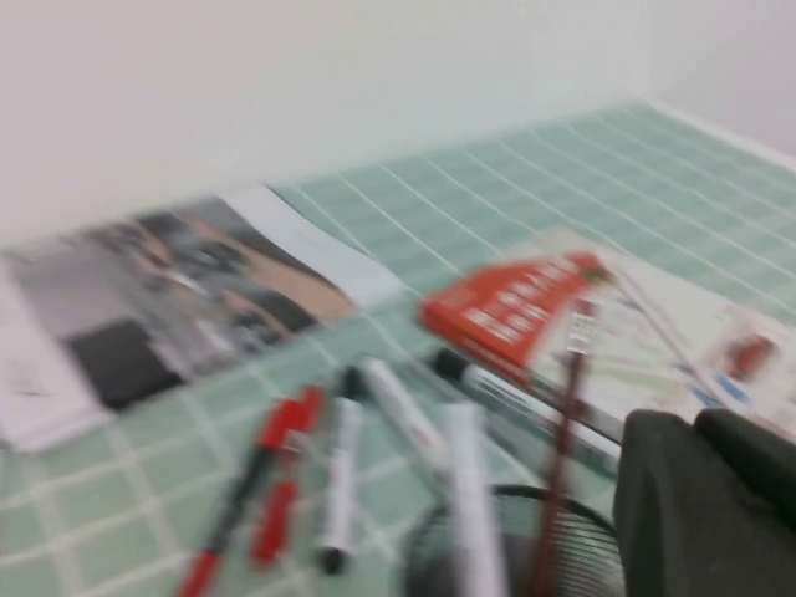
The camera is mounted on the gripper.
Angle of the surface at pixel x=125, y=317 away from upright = 89°
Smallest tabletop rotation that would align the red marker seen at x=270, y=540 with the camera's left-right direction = 84°
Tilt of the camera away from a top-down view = 56°
